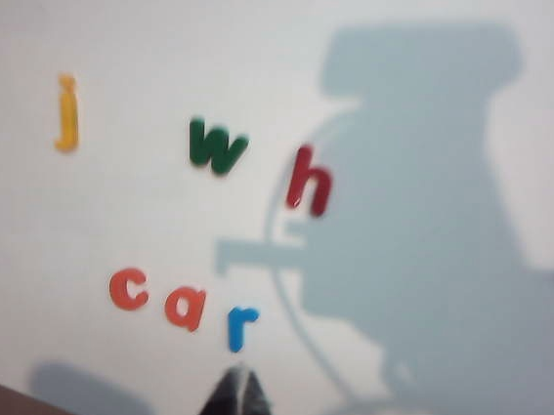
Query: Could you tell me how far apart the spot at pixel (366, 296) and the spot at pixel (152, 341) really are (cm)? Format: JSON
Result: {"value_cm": 12.9}
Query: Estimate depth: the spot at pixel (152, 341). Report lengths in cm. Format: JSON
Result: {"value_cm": 26.2}
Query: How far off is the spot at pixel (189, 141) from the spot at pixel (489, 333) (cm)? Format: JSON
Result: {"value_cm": 17.9}
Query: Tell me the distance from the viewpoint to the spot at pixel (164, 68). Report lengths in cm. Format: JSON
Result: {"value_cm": 23.9}
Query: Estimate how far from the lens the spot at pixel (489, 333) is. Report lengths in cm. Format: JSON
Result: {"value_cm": 21.1}
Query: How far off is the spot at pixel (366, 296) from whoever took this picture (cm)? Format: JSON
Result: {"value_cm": 22.5}
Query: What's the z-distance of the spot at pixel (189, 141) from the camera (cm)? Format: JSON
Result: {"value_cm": 24.1}
